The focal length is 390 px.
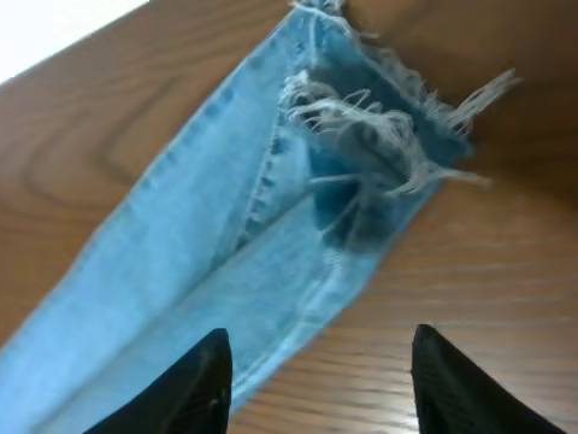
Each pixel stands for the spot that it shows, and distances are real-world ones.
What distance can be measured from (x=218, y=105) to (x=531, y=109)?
0.172 metres

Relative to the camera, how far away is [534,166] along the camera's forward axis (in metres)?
0.149

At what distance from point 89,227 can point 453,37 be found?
28.7cm

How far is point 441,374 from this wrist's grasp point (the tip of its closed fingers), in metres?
0.032

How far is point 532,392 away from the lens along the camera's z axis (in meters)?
0.147

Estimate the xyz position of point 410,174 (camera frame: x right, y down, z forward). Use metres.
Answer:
(0.056, -0.020, 0.177)

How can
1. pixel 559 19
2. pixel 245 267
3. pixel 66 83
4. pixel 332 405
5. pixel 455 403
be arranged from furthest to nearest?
pixel 66 83, pixel 245 267, pixel 332 405, pixel 559 19, pixel 455 403

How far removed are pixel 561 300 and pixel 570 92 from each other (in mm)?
81

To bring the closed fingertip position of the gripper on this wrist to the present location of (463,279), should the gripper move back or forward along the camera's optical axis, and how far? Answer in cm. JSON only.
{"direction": "forward", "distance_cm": 6.8}

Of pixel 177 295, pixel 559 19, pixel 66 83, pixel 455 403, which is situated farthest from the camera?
pixel 66 83

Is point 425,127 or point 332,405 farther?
point 332,405

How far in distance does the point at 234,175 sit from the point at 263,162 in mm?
22

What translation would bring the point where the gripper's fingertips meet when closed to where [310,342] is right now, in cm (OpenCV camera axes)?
(0.4, 3.1, 10.9)

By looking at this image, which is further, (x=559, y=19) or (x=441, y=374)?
(x=559, y=19)

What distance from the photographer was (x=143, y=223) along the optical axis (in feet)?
0.921

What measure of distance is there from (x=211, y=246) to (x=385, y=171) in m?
0.119

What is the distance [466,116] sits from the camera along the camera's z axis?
164 millimetres

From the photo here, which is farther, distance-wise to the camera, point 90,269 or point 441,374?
point 90,269

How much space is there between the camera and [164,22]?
0.275m

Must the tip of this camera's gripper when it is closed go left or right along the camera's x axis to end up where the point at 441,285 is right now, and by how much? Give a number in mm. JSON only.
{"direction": "right", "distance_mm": 60}

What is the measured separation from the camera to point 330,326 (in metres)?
0.197

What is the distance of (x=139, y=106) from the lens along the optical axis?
287 millimetres

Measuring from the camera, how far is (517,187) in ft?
0.499

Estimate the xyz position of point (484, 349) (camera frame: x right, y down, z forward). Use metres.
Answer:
(0.082, 0.055, 0.157)

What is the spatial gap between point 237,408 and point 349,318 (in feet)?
0.304

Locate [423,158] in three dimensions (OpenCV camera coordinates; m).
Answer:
(0.061, -0.027, 0.174)

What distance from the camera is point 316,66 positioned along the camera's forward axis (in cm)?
20.6
